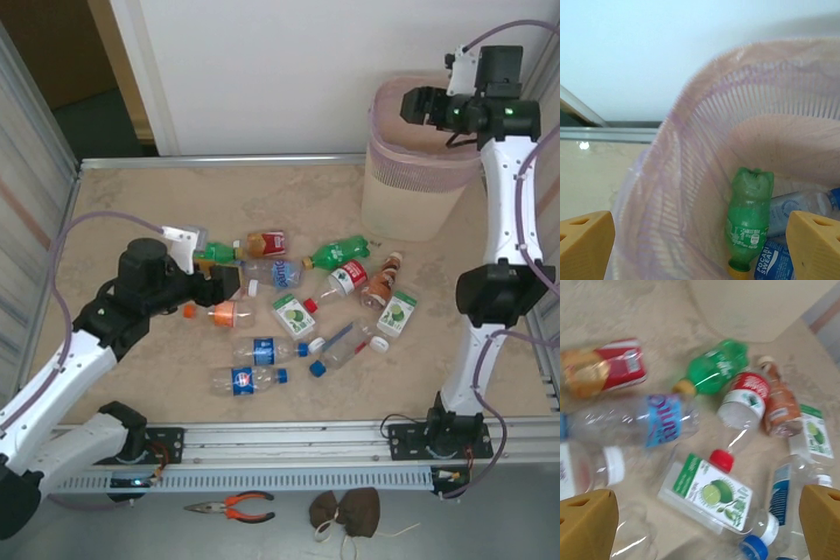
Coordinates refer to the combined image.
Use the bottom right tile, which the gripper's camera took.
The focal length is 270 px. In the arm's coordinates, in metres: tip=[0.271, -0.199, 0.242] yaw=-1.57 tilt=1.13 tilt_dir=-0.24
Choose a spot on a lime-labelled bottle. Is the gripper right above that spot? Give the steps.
Lime-labelled bottle: at (710, 493)
Going straight down, the gripper lands at: (601, 555)
Offset right in the picture ≈ 0.100 m
Offset up in the picture ≈ 0.064 m
Picture right, in the arm's axes = (cos(yaw), sin(yaw)) = (cos(-1.57), sin(-1.57)) = (0.001, -1.000)
Picture up, in the arm's axes = (-sin(yaw), cos(yaw)) = (1.000, 0.001)
Move = offset right · picture right + offset up · picture up = 0.100 · (0.001, -1.000) + 0.064 · (1.000, 0.001) = (0.064, -0.100) m
Goal = tip + move = (0.271, -0.199) + (0.064, -0.100) = (0.335, -0.299) m
Length of the move = √(0.064² + (-0.100)²) = 0.119 m
Lined up (within 0.02 m)? 0.119 ≥ 0.02, so no
